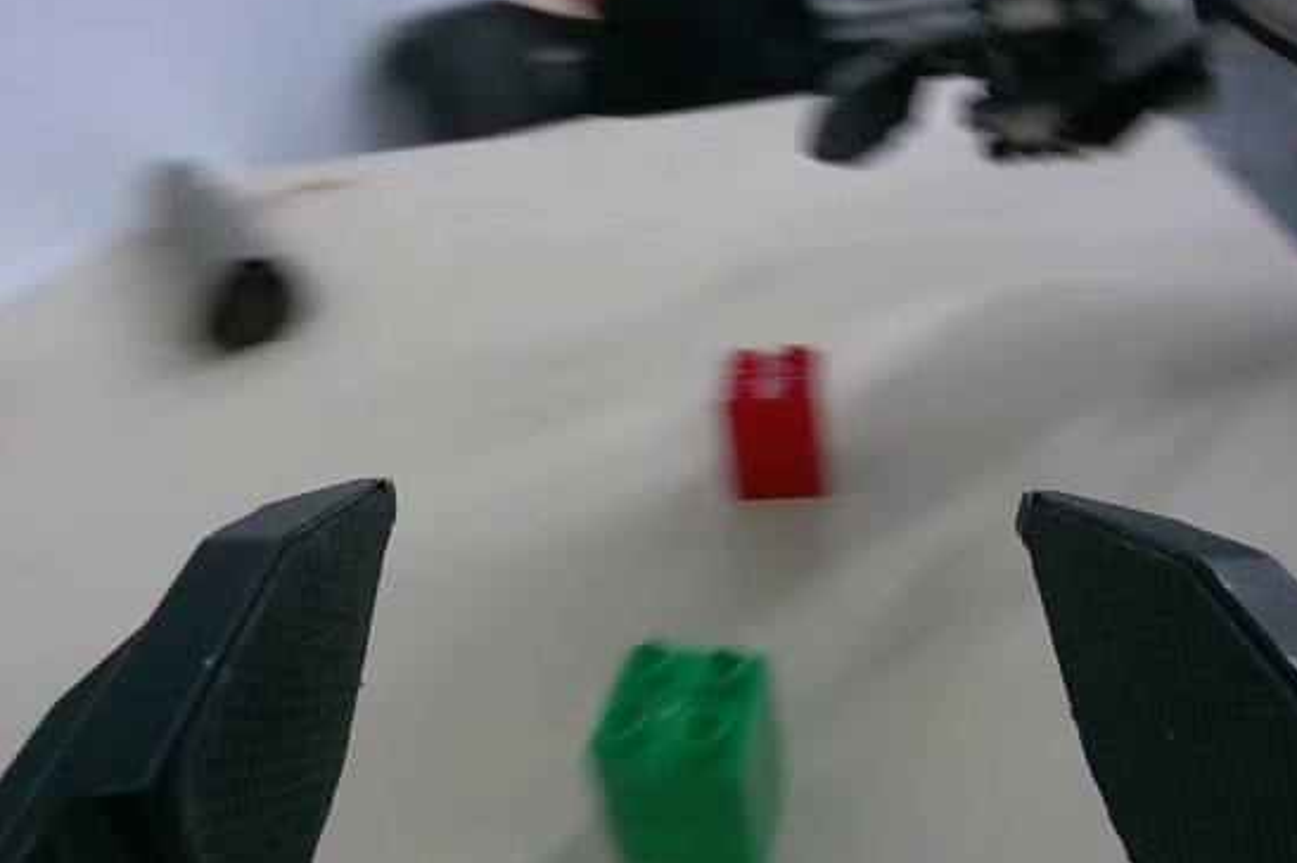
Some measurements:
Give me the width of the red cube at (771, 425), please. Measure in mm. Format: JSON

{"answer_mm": 30}

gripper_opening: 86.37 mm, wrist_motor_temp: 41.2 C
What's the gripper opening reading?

86.37 mm

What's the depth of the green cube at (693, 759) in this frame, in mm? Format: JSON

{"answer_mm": 183}

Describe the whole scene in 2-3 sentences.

Two open, dark gripper fingers frame a pale tabletop with a green studded brick in front and a red one behind it. A grey cylindrical item with a dark end lies toward the left, and dark mechanical-looking parts show along the top. Much of the image is blurred.

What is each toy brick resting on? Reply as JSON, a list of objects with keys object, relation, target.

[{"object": "red brick", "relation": "on", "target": "pale surface"}, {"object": "green brick", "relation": "on", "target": "pale surface"}]

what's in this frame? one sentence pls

A blurry wrist-camera view of a red and a green toy brick on a pale surface, with two dark gripper fingers at the sides and dark equipment at the top.

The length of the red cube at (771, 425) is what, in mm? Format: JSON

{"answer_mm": 52}

